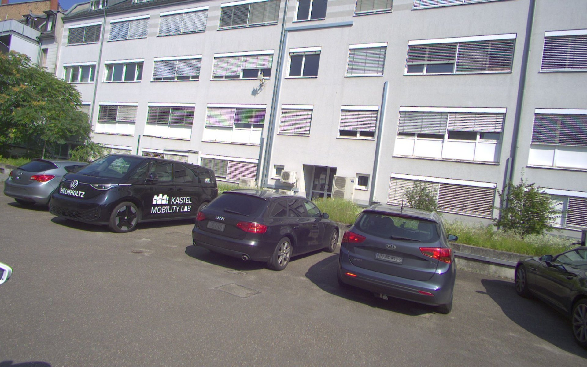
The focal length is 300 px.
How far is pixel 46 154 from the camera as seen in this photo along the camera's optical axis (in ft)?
70.6

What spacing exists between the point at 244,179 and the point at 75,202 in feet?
34.7

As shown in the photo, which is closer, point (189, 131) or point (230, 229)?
point (230, 229)

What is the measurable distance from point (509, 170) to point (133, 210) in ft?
45.3

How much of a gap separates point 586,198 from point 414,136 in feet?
22.0

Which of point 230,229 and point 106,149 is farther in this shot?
point 106,149

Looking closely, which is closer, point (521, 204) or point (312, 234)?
point (312, 234)

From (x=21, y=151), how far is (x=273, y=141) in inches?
840

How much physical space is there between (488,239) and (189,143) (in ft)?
55.3

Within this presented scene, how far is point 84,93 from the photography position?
78.2 ft

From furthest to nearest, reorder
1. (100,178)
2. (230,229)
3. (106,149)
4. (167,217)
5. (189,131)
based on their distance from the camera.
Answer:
1. (106,149)
2. (189,131)
3. (167,217)
4. (100,178)
5. (230,229)

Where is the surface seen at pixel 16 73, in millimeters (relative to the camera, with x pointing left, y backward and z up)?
(17716, -19174, 7246)

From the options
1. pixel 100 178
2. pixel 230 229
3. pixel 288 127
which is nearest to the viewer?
pixel 230 229

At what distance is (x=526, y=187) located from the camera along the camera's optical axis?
1009 cm

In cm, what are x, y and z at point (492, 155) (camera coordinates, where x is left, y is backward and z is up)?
(-845, -1289, 148)

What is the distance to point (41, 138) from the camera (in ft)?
70.5

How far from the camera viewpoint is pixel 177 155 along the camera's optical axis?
1977 centimetres

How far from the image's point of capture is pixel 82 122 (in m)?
20.6

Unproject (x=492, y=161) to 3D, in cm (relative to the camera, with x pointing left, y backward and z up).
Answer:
(-839, -1283, 124)

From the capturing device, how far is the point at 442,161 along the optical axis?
13484mm

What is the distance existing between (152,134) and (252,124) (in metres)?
8.14

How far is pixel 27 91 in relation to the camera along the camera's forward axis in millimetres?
18716

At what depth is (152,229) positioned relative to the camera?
8220 mm
